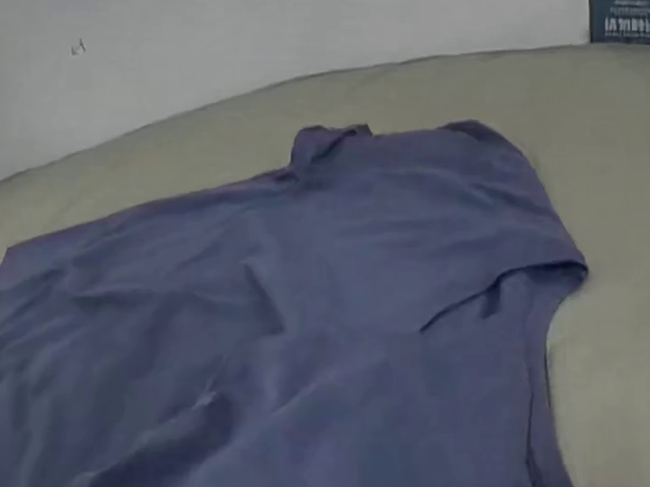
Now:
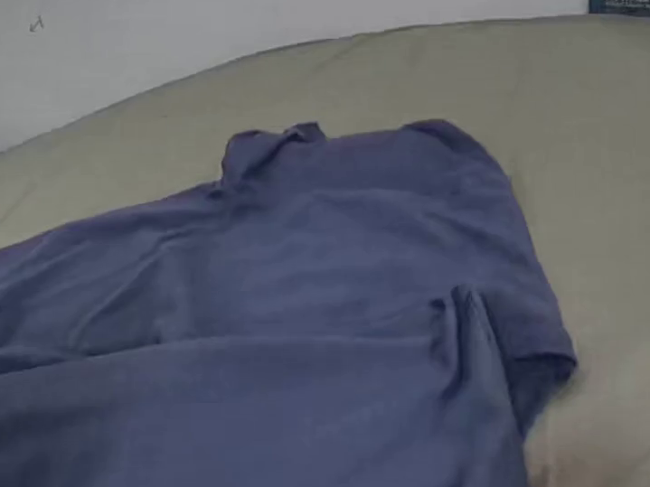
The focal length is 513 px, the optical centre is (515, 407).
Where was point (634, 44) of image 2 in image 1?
[630, 66]
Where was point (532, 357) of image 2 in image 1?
[555, 267]
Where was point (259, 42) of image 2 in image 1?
[291, 70]
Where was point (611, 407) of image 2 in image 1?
[617, 300]
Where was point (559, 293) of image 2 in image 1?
[573, 234]
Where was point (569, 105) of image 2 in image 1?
[576, 113]
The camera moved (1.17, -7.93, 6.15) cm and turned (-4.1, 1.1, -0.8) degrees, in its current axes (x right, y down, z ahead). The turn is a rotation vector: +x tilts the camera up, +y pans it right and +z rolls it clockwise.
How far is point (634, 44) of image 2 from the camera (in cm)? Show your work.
In image 1: (630, 66)
Lens distortion: too large to triangulate
Depth ~ 56.6 cm
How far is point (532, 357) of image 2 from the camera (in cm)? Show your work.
In image 1: (555, 267)
Lens distortion: small
Without the rotation = (555, 267) rotated by (4.1, -1.1, 0.8) degrees = (548, 227)
Parallax in y = 227 - 357 = -130 px
Pixels from centre = 227 - 407 = -180 px
Depth = (focal length * move down - pixels from centre * move ahead) / parallax = (513 * (-7.93) - (-180) * 6.15) / (-130) = (-4068.09 - (-1107)) / (-130) = -2961.09 / (-130) = 22.8 cm
